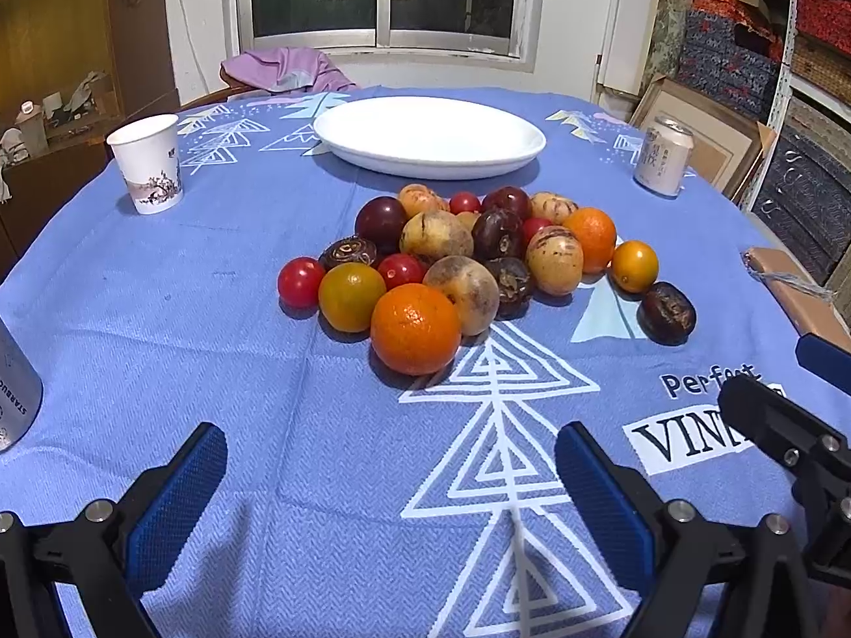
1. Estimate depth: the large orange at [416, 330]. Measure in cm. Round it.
18
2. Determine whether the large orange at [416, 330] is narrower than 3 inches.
yes
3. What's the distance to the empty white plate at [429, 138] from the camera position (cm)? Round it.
45
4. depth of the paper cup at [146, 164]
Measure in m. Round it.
0.30
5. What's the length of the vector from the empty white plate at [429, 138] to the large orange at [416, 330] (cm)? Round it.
34
